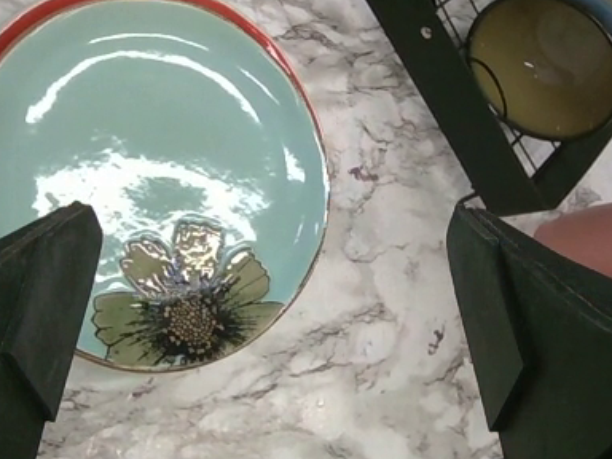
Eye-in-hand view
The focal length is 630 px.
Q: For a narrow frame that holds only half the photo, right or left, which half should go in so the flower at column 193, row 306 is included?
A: left
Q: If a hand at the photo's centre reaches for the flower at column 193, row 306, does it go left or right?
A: left
